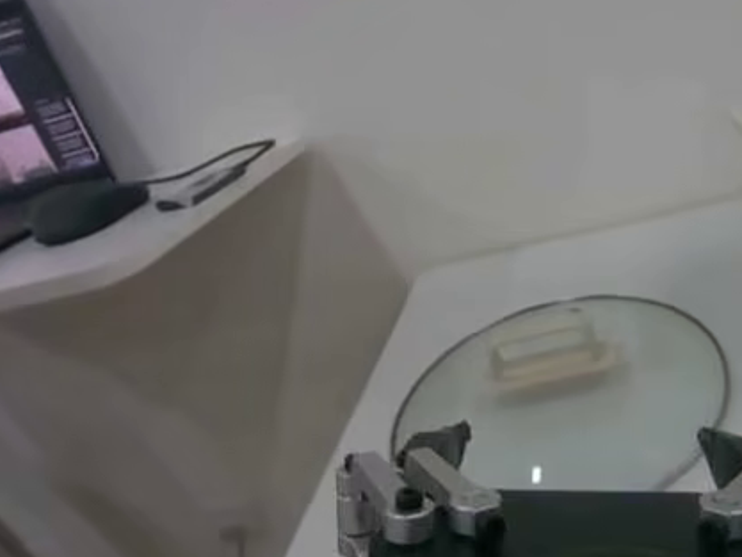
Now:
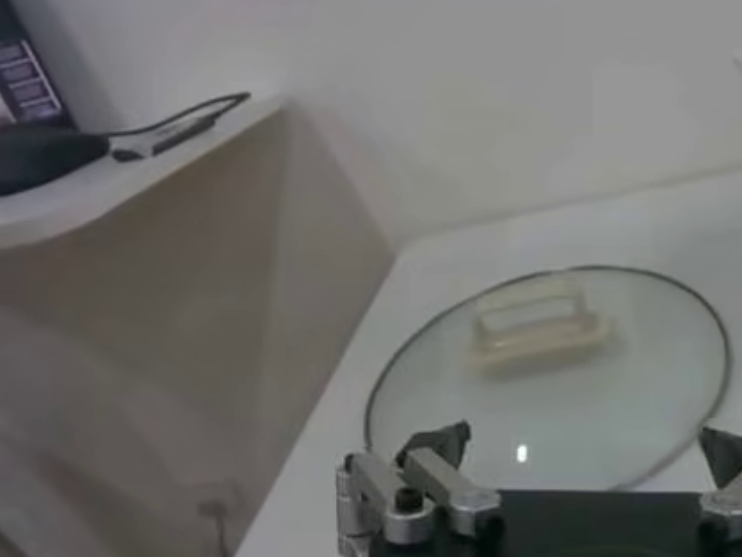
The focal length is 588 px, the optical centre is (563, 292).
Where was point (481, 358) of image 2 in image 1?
[497, 386]
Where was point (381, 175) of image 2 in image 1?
[397, 211]
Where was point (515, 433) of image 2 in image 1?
[529, 456]
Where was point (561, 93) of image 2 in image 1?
[565, 131]
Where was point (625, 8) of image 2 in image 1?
[623, 52]
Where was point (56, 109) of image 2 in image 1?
[94, 159]
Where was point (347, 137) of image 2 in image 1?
[365, 177]
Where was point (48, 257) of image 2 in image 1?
[82, 294]
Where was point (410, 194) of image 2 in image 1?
[424, 229]
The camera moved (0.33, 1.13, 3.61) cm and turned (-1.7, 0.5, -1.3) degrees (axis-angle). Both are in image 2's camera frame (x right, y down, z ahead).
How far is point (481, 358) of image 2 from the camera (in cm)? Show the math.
Match in image 1: (497, 386)
Lens distortion: small
Corrected for the turn = (497, 386) rotated by (1.7, -0.5, 1.3) degrees = (490, 367)
Parallax in x = 490 − 481 = 9 px, too small to triangulate
Depth ≈ 43.8 cm
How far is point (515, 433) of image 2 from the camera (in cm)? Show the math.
Match in image 1: (529, 456)
Lens distortion: small
Corrected for the turn = (529, 456) rotated by (1.7, -0.5, 1.3) degrees = (521, 437)
Parallax in x = 521 − 515 = 6 px, too small to triangulate
Depth ≈ 40.4 cm
